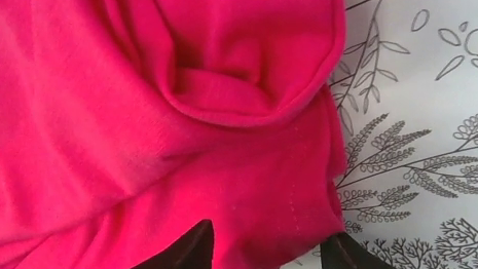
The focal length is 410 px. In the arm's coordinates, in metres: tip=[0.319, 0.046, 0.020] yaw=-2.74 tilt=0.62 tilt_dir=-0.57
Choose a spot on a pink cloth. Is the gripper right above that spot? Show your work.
Pink cloth: at (133, 71)
Going straight down, the gripper lands at: (265, 229)
Offset right in the image ≈ -0.030 m
Offset up in the image ≈ 0.058 m
Image right, in the arm's axes = (cos(yaw), sin(yaw)) = (cos(-2.74), sin(-2.74)) = (-0.920, -0.391)
Image up, in the arm's axes = (-sin(yaw), cos(yaw)) = (0.391, -0.920)
Move = offset right · image right + offset up · image up = -0.030 · (-0.920, -0.391) + 0.058 · (0.391, -0.920) = (0.050, -0.042) m
Target = tip + move = (0.319, 0.046) + (0.050, -0.042) = (0.369, 0.004) m
Length of the move = √(0.050² + (-0.042)²) = 0.065 m
Lined up (within 0.02 m)? 0.065 ≥ 0.02, so no
